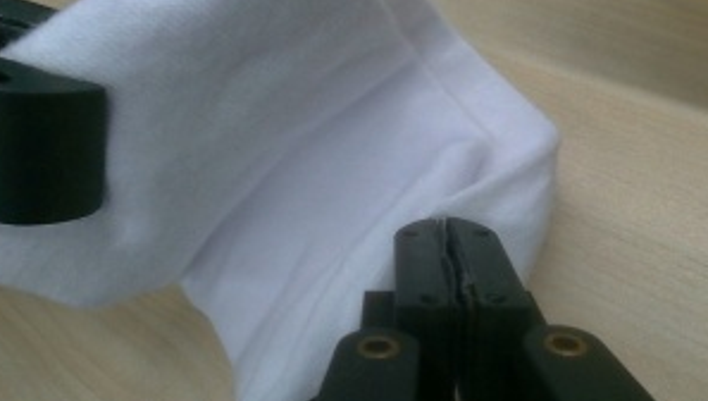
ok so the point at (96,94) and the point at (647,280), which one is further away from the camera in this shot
point at (647,280)
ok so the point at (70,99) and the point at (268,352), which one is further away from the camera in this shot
point at (268,352)
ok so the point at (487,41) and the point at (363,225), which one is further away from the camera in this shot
point at (487,41)
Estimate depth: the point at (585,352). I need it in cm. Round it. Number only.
6
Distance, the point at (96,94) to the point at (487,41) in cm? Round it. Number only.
11
